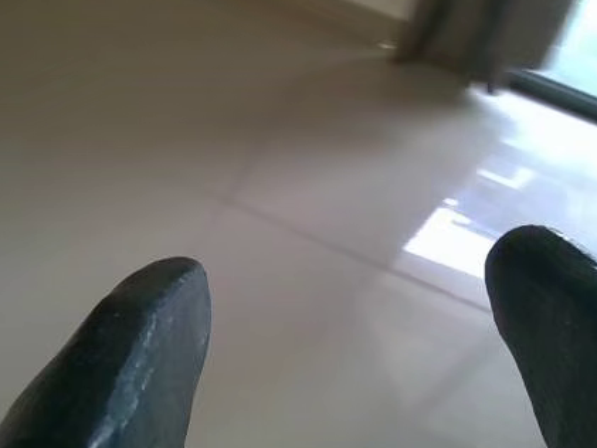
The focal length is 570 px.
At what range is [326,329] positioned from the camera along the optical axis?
85.6cm

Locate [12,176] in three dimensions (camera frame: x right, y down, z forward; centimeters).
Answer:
(-44.0, -7.2, 87.1)

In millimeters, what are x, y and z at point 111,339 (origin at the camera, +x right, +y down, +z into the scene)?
(-22, 14, 69)

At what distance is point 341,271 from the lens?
0.90m

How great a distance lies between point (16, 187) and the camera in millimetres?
863

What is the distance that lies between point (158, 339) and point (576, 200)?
113.8cm

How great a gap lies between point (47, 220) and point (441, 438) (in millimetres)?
659

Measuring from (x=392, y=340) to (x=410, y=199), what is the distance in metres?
0.26

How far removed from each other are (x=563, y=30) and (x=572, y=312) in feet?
3.62

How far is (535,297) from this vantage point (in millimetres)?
87

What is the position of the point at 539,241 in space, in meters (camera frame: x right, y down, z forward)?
(0.038, 0.003, 0.091)

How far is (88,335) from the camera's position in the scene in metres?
0.07

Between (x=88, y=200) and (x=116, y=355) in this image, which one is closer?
(x=116, y=355)

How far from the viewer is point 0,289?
805 mm

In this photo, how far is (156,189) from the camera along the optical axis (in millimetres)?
903

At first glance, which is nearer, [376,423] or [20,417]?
[20,417]

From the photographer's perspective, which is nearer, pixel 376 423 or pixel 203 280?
pixel 203 280

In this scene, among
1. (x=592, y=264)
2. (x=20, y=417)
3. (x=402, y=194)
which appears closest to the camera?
(x=20, y=417)

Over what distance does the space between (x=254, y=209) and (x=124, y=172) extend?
0.21 metres

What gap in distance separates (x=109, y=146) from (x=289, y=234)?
32.8 cm

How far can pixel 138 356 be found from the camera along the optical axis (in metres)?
0.07

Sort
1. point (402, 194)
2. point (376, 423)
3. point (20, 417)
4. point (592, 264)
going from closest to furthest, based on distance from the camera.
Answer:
point (20, 417), point (592, 264), point (376, 423), point (402, 194)

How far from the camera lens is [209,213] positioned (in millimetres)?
900
